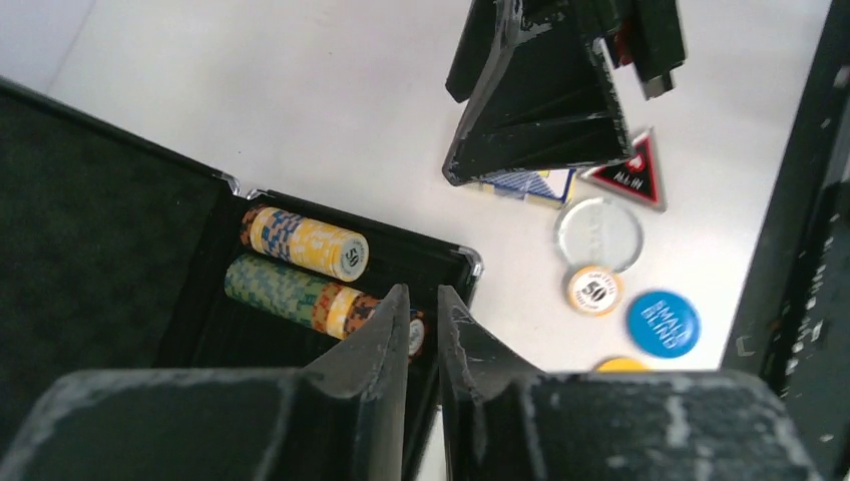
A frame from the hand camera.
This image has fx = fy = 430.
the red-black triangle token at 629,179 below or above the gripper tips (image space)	above
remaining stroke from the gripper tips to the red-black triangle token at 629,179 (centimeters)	18
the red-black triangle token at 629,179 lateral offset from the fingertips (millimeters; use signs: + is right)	+164
